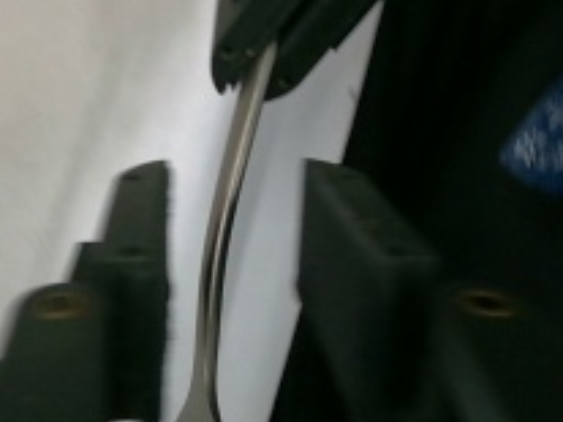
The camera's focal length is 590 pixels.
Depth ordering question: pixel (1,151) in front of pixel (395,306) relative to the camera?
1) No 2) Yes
1)
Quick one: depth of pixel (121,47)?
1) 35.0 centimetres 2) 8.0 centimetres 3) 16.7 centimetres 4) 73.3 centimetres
3)
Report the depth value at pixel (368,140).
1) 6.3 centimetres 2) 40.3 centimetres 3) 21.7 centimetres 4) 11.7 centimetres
3)
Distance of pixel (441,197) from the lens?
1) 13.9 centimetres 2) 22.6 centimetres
2)
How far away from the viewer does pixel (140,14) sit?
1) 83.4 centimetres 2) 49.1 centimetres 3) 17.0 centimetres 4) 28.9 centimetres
3)
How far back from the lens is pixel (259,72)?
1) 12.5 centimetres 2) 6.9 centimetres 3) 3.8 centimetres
1)
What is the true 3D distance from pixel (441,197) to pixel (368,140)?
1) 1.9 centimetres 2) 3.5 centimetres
2)
